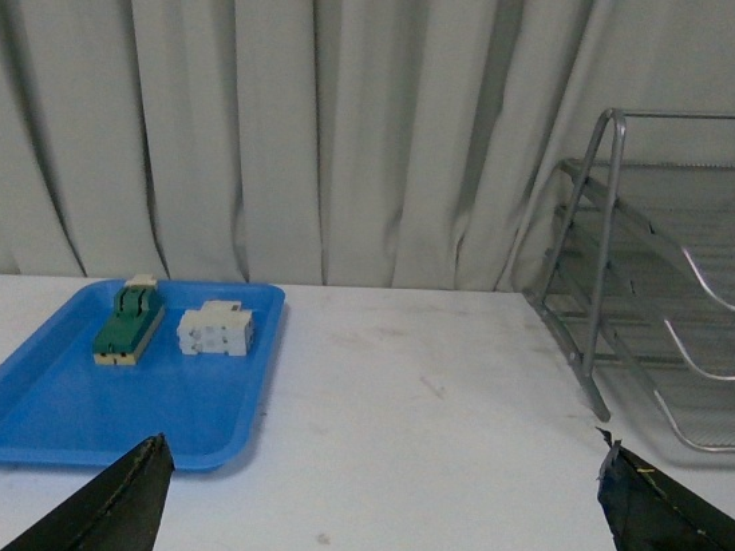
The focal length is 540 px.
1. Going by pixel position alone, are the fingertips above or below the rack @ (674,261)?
below
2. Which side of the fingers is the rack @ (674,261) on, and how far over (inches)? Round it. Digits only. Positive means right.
+11
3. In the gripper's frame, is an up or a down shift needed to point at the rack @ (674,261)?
down
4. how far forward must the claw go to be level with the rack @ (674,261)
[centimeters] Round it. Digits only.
32
